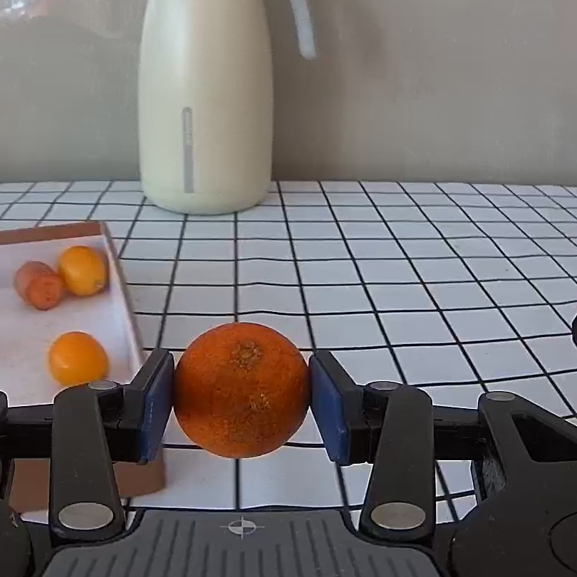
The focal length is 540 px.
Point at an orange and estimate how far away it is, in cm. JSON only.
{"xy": [241, 389], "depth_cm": 12.7}
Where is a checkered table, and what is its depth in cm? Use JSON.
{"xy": [422, 256], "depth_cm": 43.6}
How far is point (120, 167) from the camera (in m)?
0.638
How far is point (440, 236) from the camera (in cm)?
47.3
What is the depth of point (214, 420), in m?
0.127
